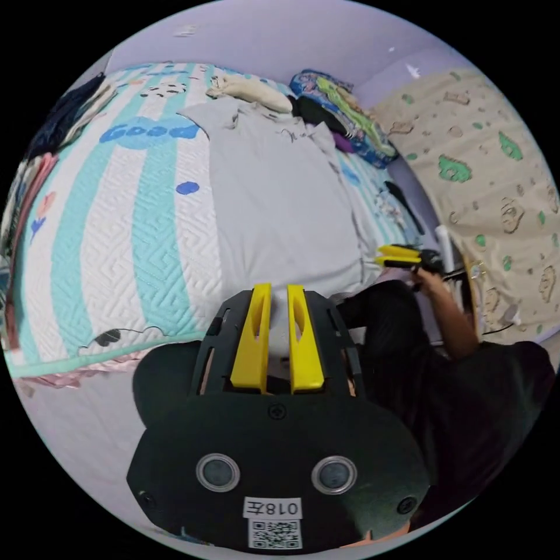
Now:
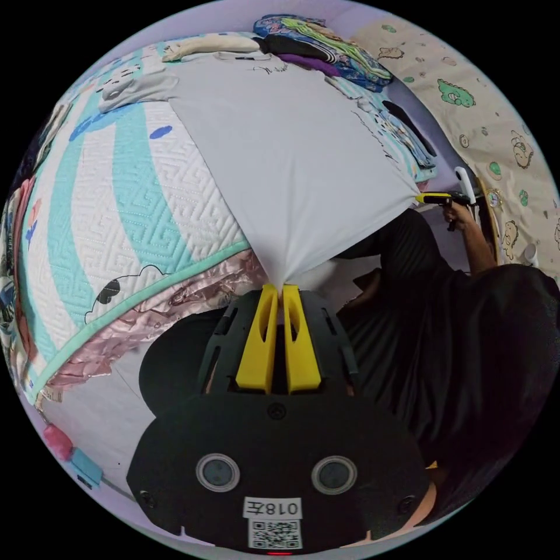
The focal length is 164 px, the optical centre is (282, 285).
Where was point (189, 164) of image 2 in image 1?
[209, 238]
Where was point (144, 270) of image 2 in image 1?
[148, 330]
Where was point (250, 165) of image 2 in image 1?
[263, 252]
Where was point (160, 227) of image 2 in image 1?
[172, 294]
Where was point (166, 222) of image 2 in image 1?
[178, 291]
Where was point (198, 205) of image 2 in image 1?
[211, 282]
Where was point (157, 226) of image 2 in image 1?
[169, 292]
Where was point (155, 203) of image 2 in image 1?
[171, 269]
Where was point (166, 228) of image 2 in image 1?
[177, 296]
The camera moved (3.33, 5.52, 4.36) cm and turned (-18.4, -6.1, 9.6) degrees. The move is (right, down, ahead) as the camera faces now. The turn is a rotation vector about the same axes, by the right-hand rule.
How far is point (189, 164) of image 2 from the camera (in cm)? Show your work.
Match in image 1: (209, 238)
Lens distortion: too large to triangulate
Depth by eye ≈ 20.5 cm
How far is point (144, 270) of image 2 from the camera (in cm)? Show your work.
Match in image 1: (148, 330)
Lens distortion: too large to triangulate
Depth by eye ≈ 20.7 cm
